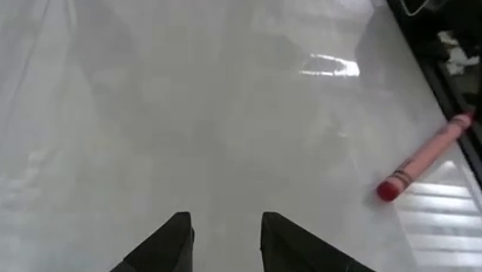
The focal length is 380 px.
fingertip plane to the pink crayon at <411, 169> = 7 centimeters
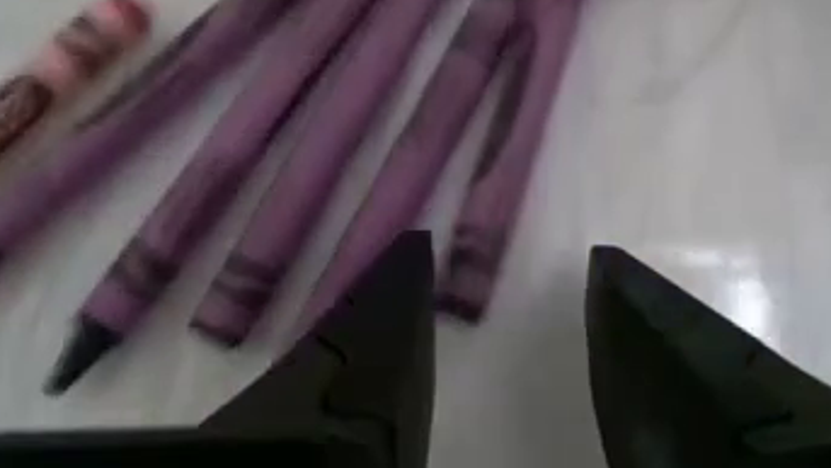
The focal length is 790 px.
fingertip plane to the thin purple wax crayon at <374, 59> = 4 centimeters
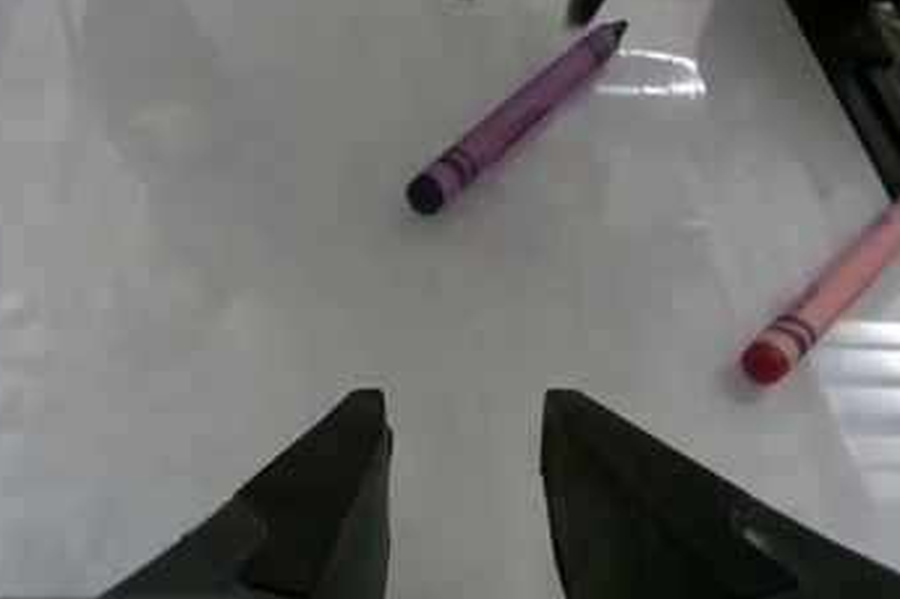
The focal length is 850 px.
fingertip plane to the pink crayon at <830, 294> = 8 centimeters
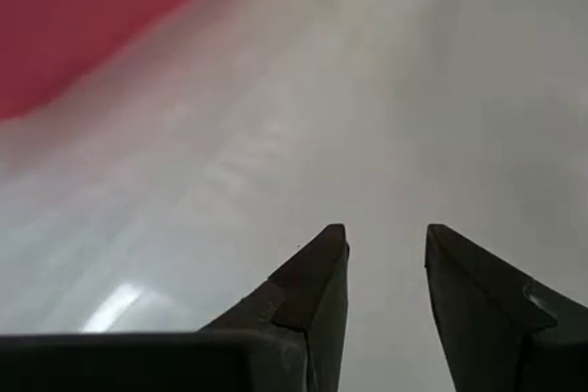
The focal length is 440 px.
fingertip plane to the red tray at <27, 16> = 5 centimeters
